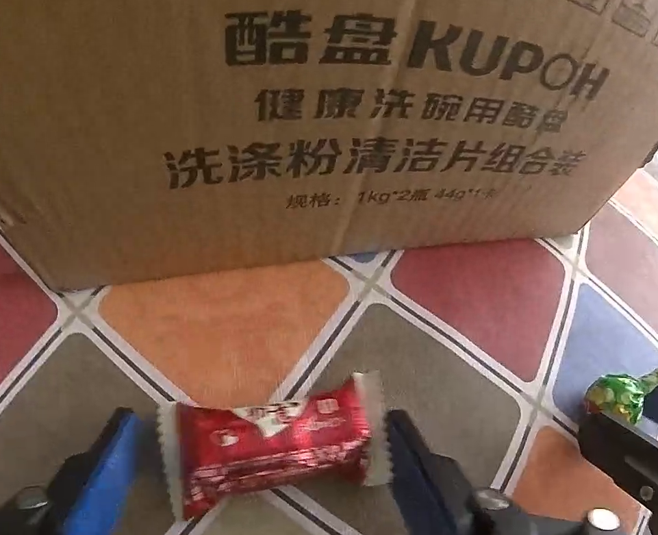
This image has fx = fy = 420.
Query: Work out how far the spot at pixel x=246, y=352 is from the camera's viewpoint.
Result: ~12.8 centimeters
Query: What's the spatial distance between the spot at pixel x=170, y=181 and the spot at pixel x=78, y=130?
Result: ~2.7 centimeters
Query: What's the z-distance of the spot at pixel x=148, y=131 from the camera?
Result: ~8.1 centimeters
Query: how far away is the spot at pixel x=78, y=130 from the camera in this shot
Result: ~7.4 centimeters
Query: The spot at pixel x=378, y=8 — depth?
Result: ~6.9 centimeters
